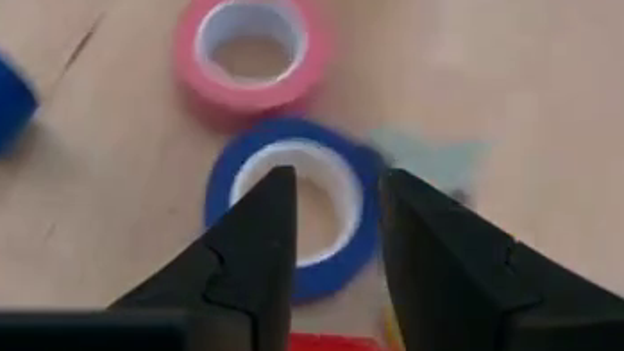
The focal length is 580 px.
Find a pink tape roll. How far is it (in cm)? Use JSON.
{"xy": [249, 6], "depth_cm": 23.3}
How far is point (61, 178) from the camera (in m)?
0.215
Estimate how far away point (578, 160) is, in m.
0.238
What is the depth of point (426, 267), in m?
0.081
